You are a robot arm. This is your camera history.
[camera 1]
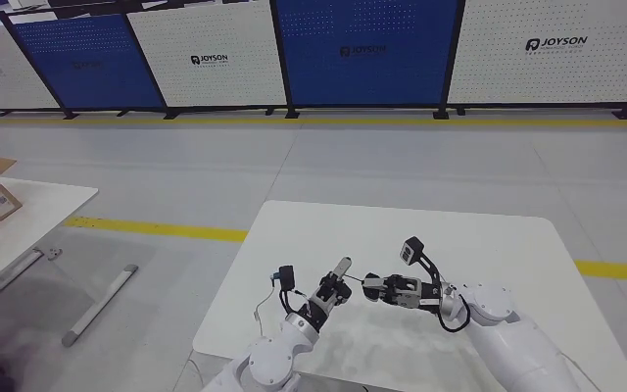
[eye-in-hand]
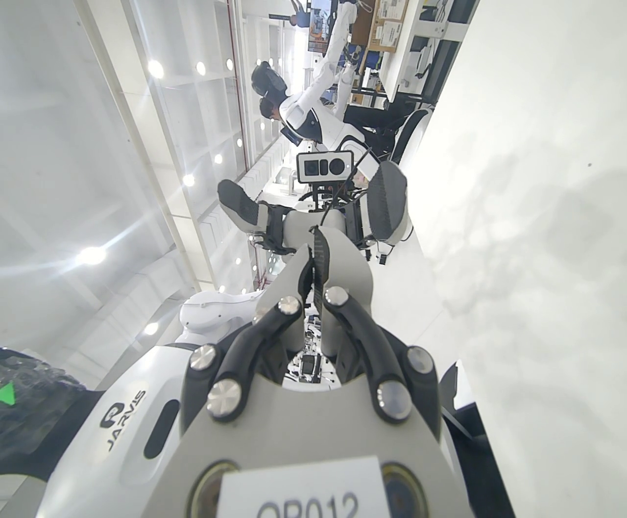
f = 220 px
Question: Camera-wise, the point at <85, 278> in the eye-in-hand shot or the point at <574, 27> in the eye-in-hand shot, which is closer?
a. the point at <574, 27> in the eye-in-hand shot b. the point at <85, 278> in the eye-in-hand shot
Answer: a. the point at <574, 27> in the eye-in-hand shot

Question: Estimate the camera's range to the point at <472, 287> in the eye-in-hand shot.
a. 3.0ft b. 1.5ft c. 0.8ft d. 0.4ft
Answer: c. 0.8ft

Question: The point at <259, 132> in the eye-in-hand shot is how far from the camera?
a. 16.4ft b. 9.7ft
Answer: a. 16.4ft

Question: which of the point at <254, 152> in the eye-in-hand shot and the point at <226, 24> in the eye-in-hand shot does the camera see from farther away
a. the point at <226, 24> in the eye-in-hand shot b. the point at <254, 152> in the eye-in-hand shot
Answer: b. the point at <254, 152> in the eye-in-hand shot

